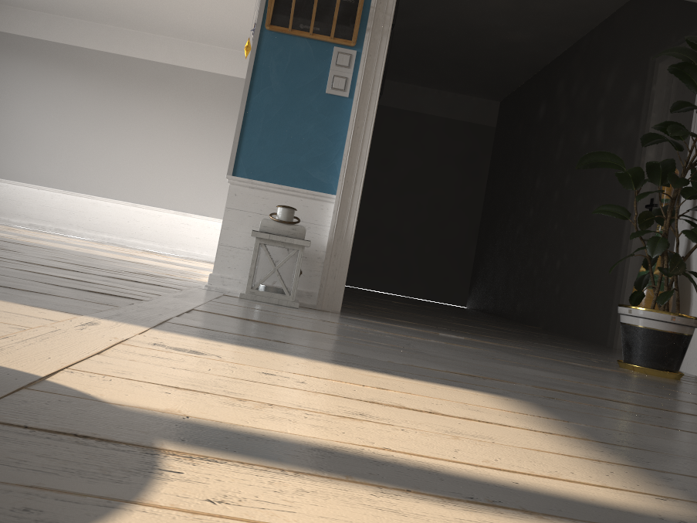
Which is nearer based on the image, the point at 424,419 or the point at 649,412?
the point at 424,419

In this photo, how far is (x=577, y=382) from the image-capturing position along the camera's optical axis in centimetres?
223

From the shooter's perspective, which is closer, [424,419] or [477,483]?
[477,483]

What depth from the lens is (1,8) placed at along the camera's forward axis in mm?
9262

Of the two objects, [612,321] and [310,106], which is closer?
[310,106]

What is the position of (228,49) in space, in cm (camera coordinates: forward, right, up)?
(950, -170, 300)

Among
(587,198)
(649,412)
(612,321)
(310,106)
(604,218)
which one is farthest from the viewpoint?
(587,198)

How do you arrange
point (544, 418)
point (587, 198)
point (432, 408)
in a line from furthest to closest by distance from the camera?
1. point (587, 198)
2. point (544, 418)
3. point (432, 408)

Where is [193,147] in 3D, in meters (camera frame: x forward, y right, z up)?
(9.47, -2.18, 1.59)

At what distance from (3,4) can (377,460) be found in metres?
10.4

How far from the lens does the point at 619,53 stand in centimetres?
596

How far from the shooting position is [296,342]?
6.18 ft

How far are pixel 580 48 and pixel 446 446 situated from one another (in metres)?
6.80

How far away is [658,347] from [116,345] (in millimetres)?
2627

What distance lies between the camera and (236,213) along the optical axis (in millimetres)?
3560

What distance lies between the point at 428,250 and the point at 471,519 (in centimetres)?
908

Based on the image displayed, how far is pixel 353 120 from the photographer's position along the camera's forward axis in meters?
3.56

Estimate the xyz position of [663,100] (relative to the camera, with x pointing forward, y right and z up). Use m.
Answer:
(5.29, 2.45, 1.26)

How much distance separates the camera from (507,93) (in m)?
9.30

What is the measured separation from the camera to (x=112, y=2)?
329 inches

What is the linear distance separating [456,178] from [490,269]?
5.25 feet

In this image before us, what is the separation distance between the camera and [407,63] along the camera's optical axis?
878 centimetres

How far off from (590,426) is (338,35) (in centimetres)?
273
